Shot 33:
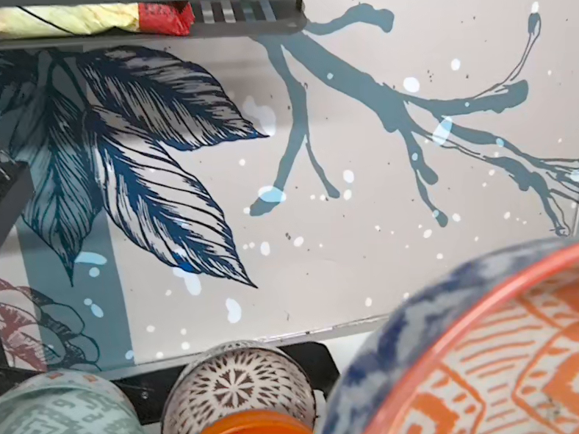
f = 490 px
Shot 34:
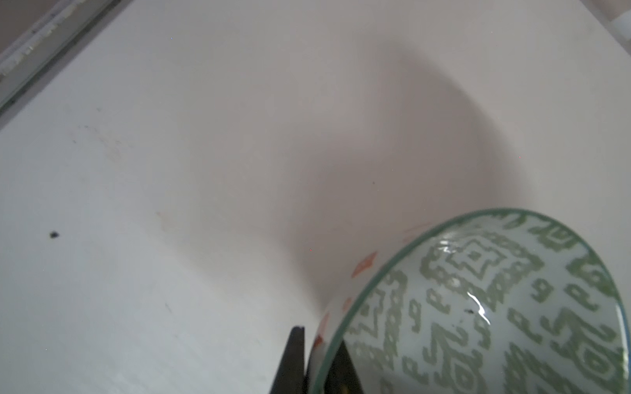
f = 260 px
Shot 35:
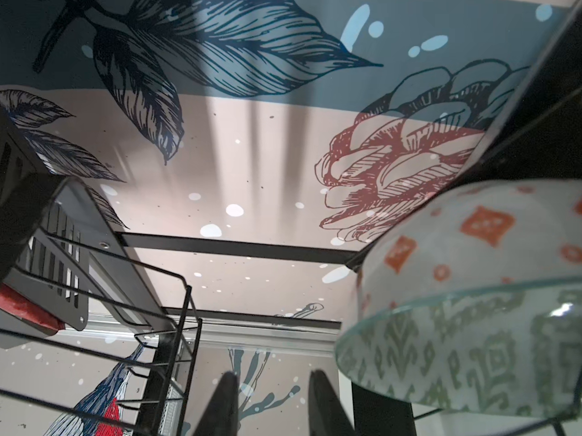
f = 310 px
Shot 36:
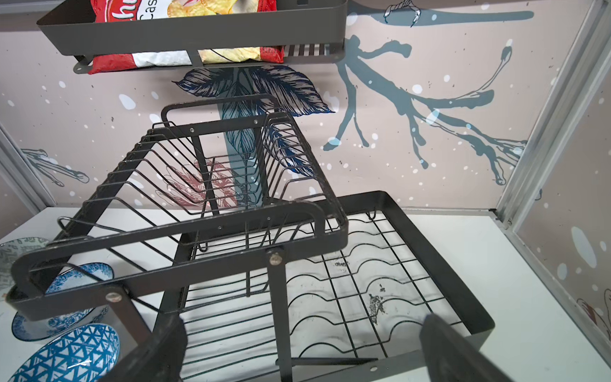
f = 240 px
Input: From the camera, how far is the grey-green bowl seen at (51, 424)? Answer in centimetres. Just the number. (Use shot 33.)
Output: 32.4
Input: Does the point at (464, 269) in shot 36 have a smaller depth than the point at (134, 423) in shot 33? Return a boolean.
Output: False
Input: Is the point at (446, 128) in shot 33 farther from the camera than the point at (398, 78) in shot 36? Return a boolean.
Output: True
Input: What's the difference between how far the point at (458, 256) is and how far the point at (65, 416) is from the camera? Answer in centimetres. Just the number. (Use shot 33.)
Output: 28.3
